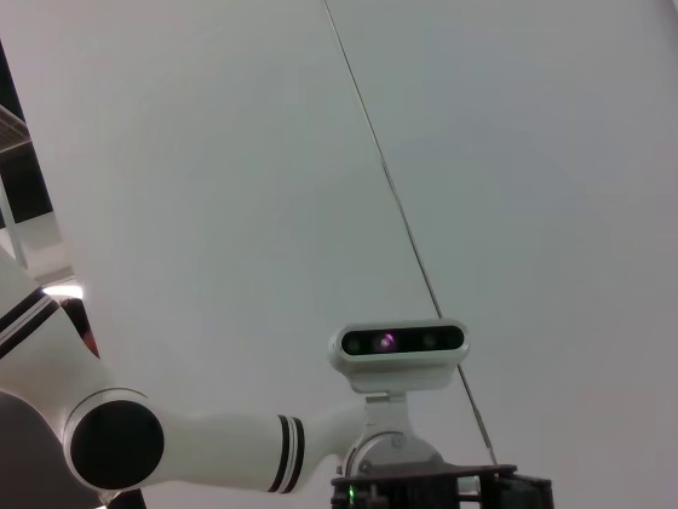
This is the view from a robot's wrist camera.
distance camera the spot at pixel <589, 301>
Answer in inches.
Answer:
33.6 in
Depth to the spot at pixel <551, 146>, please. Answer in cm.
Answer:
87.0 cm
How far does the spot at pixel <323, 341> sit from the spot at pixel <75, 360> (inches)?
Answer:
16.3 in
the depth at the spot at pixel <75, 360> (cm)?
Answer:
48.4 cm
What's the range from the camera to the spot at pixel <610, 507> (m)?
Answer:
0.829 m
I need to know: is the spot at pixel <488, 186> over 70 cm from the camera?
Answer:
Yes
